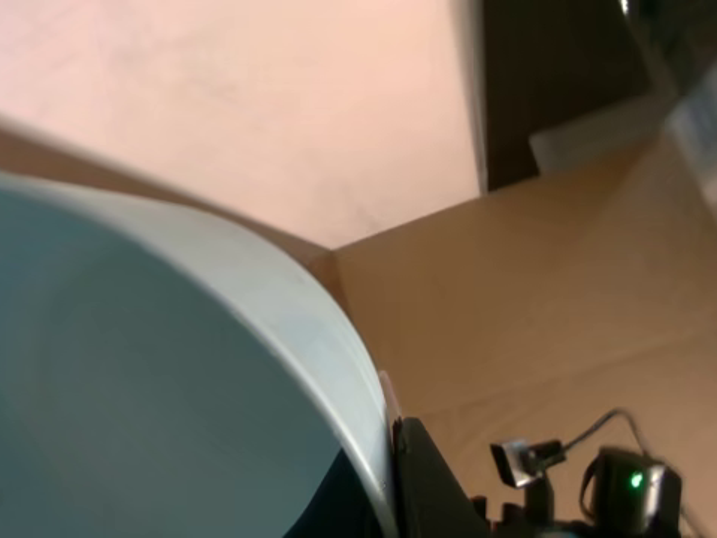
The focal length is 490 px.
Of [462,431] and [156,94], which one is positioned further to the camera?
[462,431]

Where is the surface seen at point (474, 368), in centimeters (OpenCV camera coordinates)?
(24.4, 20.9, 100.8)

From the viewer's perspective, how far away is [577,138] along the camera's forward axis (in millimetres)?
1005

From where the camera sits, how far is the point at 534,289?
39.14 inches

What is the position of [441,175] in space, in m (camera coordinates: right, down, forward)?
(0.143, -0.160, 0.829)

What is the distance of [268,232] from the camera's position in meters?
0.792

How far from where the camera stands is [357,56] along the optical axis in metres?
0.420

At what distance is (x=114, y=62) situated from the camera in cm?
34.0

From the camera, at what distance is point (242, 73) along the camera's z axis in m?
0.398

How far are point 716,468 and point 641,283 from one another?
370mm

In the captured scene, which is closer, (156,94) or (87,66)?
(87,66)

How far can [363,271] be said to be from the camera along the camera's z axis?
1099mm

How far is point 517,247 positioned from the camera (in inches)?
39.87

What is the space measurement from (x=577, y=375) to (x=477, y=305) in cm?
24.3

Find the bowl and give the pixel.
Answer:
[94,372]

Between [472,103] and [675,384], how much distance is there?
28.03 inches

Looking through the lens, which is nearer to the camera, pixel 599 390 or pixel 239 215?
pixel 239 215

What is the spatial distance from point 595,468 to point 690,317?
2.079ft
